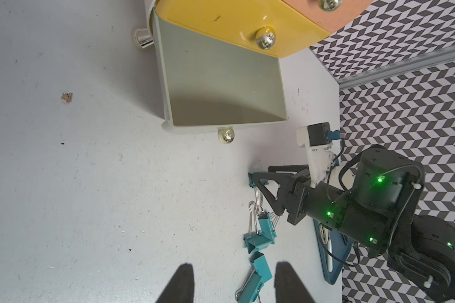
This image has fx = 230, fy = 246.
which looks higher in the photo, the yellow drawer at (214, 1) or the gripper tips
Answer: In the photo, the yellow drawer at (214, 1) appears higher than the gripper tips.
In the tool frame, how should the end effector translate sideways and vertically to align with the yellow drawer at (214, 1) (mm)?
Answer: It's 7 mm left and 100 mm up in the gripper's frame.
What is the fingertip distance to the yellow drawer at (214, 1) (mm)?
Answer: 194 mm in a straight line.
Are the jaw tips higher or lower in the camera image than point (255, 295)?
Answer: The jaw tips are higher in the camera image.
